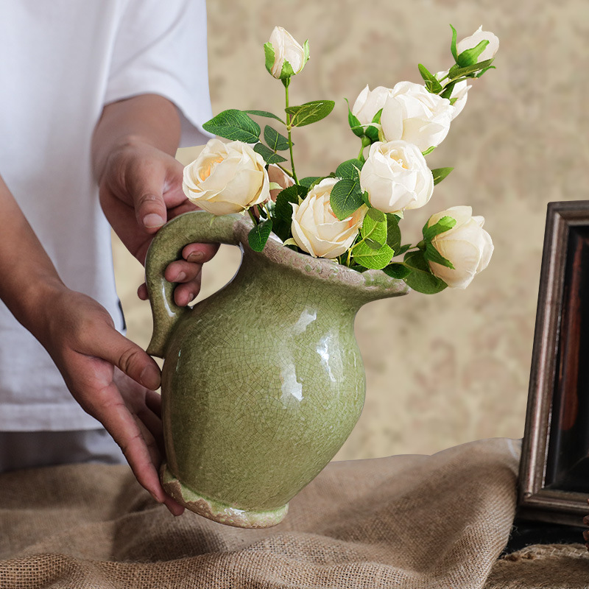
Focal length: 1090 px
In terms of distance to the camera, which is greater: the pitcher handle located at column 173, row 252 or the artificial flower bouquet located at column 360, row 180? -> The pitcher handle is more distant.
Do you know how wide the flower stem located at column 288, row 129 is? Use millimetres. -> Approximately 4 millimetres.
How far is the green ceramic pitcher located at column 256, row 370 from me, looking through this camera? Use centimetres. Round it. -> Depth: 81 centimetres.
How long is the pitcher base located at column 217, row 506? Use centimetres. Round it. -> I make the pitcher base located at column 217, row 506 about 10 centimetres.
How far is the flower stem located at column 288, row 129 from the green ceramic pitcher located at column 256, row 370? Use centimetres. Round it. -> Roughly 18 centimetres in a straight line.
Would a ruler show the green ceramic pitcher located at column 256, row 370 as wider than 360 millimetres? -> Nope
